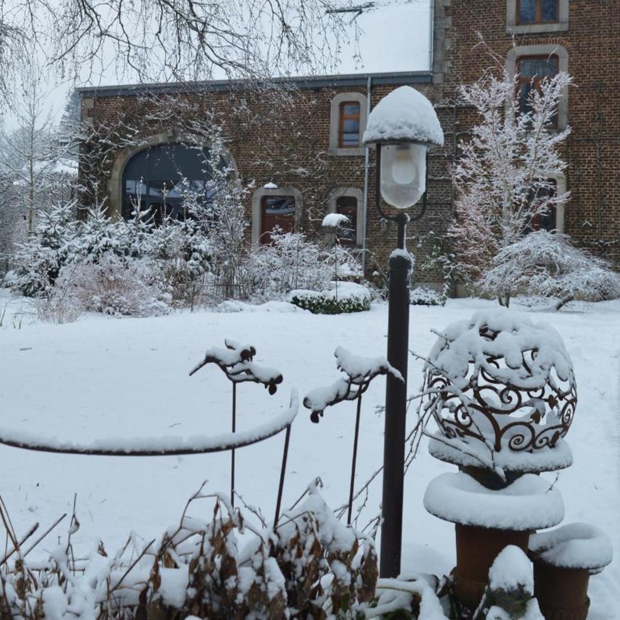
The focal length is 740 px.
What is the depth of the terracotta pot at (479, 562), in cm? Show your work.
Opposite edges: (473, 525), (473, 608)
Actual span ≈ 25.5 cm
Span in pixels = 608 − 525 = 83 px
Depth = focal length × actual span / span in pixels = 740 × 25.5 / 83 = 227.3 cm
